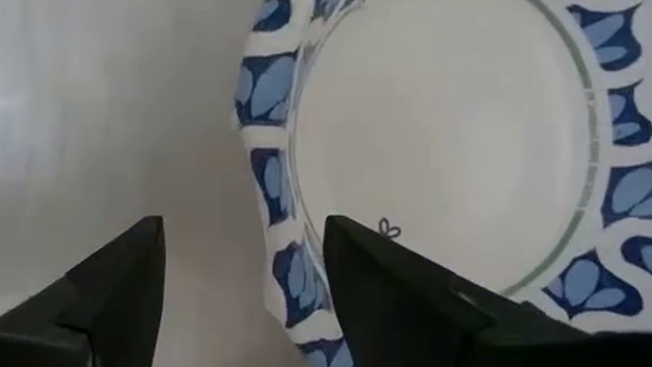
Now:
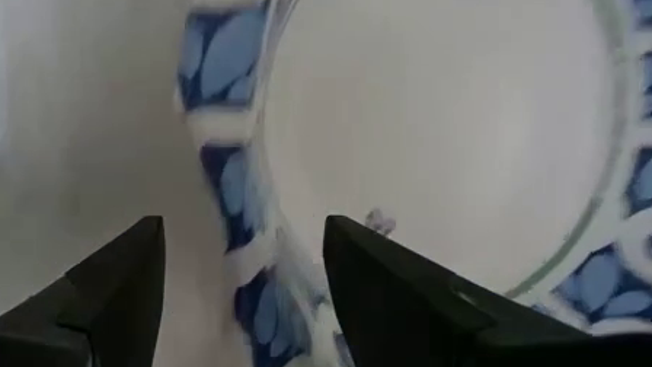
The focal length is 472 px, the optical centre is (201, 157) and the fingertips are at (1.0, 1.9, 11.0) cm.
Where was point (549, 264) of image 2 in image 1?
[541, 266]
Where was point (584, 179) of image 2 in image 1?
[564, 196]
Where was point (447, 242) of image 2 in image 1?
[452, 246]
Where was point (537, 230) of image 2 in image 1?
[529, 237]
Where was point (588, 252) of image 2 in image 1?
[572, 257]
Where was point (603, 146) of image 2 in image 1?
[581, 167]
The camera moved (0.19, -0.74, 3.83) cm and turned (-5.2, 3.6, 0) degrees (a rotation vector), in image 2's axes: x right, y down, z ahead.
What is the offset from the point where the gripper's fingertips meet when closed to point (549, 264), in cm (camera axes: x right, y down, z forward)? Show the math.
Match in image 1: (541, 266)
Lens distortion: small
Without the rotation = (541, 266) rotated by (5.2, -3.6, 0) degrees = (493, 218)
Shift in x = 493 − 549 = -56 px
Pixels from centre = 493 − 201 = 292 px
Depth = (focal length × move right − pixels from centre × move ahead) ÷ shift = (472 × 0.19 − 292 × 3.83) ÷ (-56) = (89.68 − 1118.36) ÷ (-56) = -1028.68 ÷ (-56) = 18.4 cm
Right of the camera ≈ 13.8 cm
Down from the camera ≈ 4.2 cm
From the fingertips = (right, down, depth) − fingertips = (13.8, 4.2, 18.4) − (1.0, 1.9, 11.0) = (12.8, 2.3, 7.4) cm
If I closed now, would that point be between the fingertips? no
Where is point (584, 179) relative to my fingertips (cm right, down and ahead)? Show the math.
Match in image 1: (564, 196)
Lens distortion: small
Without the rotation = (564, 196) rotated by (5.2, -3.6, 0) degrees = (518, 152)
Shift in x = 518 − 584 = -66 px
Pixels from centre = 518 − 201 = 317 px
Depth = (focal length × move right − pixels from centre × move ahead) ÷ shift = (472 × 0.19 − 317 × 3.83) ÷ (-66) = (89.68 − 1214.11) ÷ (-66) = -1124.43 ÷ (-66) = 17.0 cm
Right of the camera ≈ 14.0 cm
Down from the camera ≈ 0.8 cm
From the fingertips = (right, down, depth) − fingertips = (14.0, 0.8, 17.0) − (1.0, 1.9, 11.0) = (13.0, -1.1, 6.0) cm
If I closed now, would that point be between the fingertips? no
